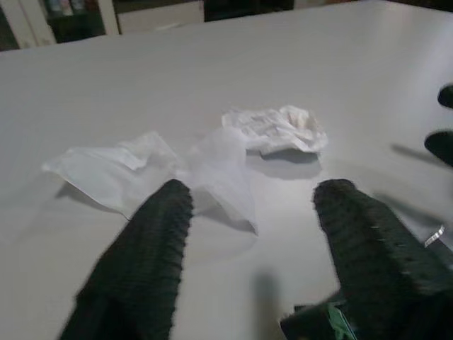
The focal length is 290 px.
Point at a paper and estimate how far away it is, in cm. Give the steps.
Pixel: (270, 131)
Edge pixels: (274, 109), (275, 151)
Size in the image = sqrt((275 - 274)^2 + (151 - 109)^2) = 42 px
Actual size: about 3.7 cm
Distance = focal length * actual size / size in the image = 290 * 3.7 / 42 = 25.5 cm
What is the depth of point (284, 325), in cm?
13.8
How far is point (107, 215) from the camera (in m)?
0.206
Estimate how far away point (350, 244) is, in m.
0.079
